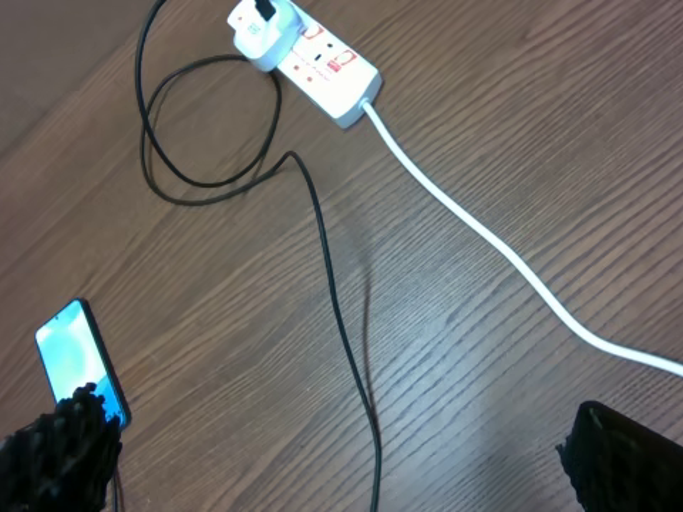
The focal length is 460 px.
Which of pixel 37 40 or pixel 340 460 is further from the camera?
pixel 37 40

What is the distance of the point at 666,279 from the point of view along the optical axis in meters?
0.348

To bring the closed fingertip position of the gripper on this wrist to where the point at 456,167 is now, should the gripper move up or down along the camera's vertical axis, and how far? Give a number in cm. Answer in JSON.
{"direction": "up", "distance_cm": 11.6}

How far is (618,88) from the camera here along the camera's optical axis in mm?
390

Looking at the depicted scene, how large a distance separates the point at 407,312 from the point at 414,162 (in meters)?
0.141

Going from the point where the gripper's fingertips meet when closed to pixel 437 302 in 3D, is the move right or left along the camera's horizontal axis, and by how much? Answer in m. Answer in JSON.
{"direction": "right", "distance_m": 0.082}

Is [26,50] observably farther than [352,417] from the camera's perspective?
Yes

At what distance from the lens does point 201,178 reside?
51.5 centimetres

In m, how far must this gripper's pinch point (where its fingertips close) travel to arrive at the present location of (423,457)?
0.317

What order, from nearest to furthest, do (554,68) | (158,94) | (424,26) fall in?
(554,68) → (424,26) → (158,94)

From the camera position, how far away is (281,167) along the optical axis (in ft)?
1.585

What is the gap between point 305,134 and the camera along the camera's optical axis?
1.584 feet

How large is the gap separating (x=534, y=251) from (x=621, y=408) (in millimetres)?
135

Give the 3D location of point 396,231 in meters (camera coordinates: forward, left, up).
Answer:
(0.427, -0.051, 0.023)

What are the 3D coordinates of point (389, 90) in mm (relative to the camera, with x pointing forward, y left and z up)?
(462, -48, 167)

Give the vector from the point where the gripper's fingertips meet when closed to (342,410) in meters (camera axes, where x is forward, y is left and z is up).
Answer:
(0.311, 0.001, -0.101)

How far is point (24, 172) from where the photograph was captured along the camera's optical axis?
24.15 inches

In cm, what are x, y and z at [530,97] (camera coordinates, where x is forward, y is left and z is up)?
(41.4, -17.1, 14.4)

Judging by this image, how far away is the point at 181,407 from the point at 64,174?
345 mm

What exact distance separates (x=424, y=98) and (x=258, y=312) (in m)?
0.264

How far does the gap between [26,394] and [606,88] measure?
0.675 m

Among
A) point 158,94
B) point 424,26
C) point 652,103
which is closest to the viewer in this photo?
point 652,103

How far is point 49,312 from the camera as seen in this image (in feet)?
1.783

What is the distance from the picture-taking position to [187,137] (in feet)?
1.756

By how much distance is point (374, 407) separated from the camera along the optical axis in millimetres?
398

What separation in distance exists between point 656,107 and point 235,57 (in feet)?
1.413

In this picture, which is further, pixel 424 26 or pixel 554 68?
pixel 424 26
